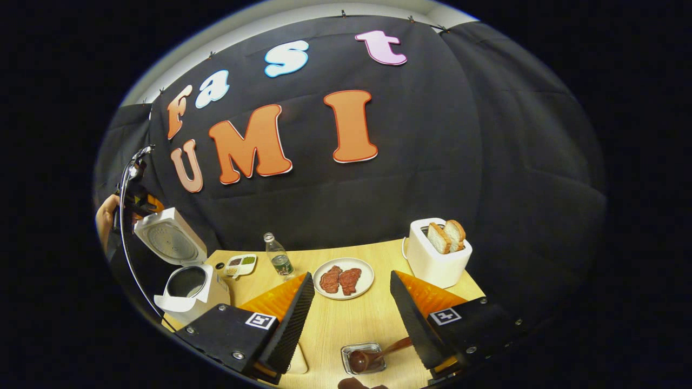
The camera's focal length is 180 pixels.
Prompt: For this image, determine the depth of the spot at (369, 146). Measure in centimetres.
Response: 58.2 centimetres

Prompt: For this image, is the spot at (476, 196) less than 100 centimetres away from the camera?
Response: yes

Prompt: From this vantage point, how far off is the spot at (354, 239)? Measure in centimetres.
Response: 72.6 centimetres

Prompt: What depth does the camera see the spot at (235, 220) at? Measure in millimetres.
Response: 691 millimetres

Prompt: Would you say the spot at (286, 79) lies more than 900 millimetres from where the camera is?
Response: no

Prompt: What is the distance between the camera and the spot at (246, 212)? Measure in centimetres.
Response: 67.6 centimetres

